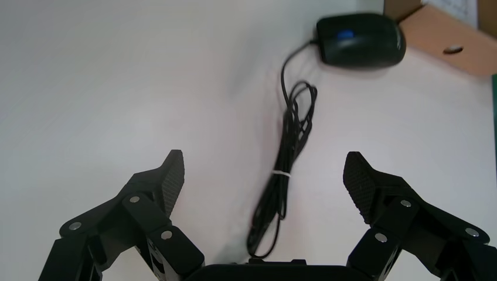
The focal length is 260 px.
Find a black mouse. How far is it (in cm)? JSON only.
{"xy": [360, 39], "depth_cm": 27.8}
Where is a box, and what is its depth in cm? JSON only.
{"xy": [451, 41], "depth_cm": 31.4}
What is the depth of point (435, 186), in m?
0.304
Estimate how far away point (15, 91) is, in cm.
21.2
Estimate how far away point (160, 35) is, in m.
0.252
